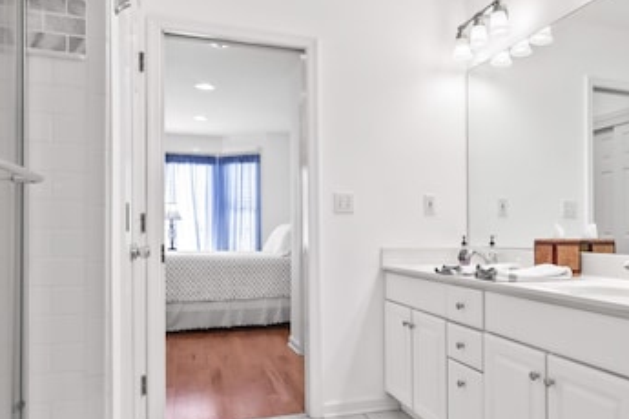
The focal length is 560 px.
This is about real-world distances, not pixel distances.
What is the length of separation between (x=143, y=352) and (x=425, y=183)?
1.68m

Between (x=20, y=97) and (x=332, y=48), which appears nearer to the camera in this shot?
(x=20, y=97)

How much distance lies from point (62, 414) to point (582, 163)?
207 centimetres

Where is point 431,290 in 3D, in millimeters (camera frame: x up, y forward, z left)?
(-354, 2384, -512)

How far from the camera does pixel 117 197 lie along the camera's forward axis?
1.68 metres

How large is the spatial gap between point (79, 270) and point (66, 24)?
0.64 metres

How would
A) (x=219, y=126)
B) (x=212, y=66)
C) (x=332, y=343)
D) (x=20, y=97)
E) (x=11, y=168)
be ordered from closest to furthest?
(x=11, y=168) < (x=20, y=97) < (x=332, y=343) < (x=212, y=66) < (x=219, y=126)

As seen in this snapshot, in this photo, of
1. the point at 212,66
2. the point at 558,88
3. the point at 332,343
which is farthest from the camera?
the point at 212,66

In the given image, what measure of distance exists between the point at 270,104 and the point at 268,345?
2936 mm

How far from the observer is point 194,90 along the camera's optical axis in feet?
20.2

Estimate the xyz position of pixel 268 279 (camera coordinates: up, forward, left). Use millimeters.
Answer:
(-726, 5811, 440)

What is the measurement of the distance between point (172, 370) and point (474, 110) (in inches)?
106

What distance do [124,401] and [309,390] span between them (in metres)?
1.20

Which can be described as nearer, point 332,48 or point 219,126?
point 332,48

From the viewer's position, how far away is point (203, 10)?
9.69ft

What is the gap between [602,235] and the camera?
7.02 ft

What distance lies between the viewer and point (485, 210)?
2988 millimetres

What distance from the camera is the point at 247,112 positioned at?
7.04 meters

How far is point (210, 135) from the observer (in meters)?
8.59

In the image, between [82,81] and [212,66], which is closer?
[82,81]

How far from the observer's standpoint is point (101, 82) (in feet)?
5.33

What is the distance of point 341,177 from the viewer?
301 centimetres

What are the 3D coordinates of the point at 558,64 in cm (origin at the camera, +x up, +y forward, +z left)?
(65, 245, -109)
